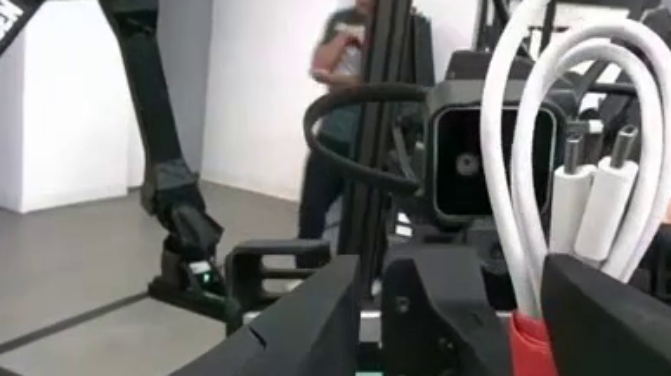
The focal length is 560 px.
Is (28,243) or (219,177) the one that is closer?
(28,243)

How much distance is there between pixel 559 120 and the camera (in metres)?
0.173

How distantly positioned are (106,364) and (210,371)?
7.633ft

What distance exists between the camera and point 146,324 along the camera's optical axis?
2.475 m

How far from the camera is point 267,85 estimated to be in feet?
14.063

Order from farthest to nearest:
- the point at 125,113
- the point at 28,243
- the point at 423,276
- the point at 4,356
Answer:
the point at 125,113 > the point at 28,243 > the point at 4,356 > the point at 423,276

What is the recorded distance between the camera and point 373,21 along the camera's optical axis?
553 mm

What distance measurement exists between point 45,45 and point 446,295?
13.007ft

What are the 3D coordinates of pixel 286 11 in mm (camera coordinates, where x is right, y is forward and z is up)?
(-334, 4150, 1280)

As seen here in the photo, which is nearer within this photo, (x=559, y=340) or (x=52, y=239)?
(x=559, y=340)

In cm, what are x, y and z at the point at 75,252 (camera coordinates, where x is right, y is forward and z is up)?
(-137.4, 321.9, -34.4)

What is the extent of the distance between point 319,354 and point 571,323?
0.150ft

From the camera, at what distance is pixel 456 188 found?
183 mm

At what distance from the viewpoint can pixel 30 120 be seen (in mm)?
3634

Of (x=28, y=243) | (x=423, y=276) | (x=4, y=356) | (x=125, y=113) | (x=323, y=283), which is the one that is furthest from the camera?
(x=125, y=113)

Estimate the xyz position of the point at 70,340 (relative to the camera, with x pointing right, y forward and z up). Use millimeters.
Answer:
(-1009, 2316, -589)

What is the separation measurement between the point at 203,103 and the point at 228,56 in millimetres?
405

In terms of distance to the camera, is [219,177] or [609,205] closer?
[609,205]

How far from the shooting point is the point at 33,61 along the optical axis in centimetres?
357.5

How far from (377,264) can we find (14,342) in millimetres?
2145

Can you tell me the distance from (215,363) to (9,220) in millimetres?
4092

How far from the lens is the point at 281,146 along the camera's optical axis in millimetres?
4329

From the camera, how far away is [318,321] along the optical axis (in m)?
0.076
